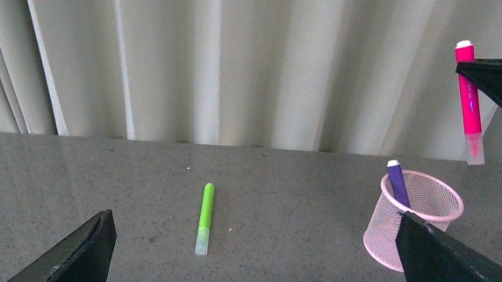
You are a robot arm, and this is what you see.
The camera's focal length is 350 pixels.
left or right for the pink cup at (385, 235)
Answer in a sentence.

Relative to my fingers, the pink cup at (385, 235) is on my right.

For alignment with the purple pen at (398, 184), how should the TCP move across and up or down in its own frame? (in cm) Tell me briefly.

Move 20.9 centimetres to the right and 17.9 centimetres down.

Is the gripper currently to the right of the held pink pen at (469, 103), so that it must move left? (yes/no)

no

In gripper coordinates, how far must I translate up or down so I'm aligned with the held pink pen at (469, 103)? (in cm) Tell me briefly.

Move the gripper 4.4 centimetres down.

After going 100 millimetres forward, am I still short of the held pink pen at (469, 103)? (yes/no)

yes

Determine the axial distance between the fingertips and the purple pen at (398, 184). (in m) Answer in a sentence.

Projected onto the approach axis, the distance from the fingertips to the purple pen at (398, 184) comes to 0.272 metres.

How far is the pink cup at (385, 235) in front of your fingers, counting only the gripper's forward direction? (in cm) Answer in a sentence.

Along where the gripper points, the separation between its tips and the pink cup at (385, 235) is 24.1 centimetres.

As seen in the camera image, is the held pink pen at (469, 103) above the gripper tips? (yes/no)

Yes.

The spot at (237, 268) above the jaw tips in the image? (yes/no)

No.

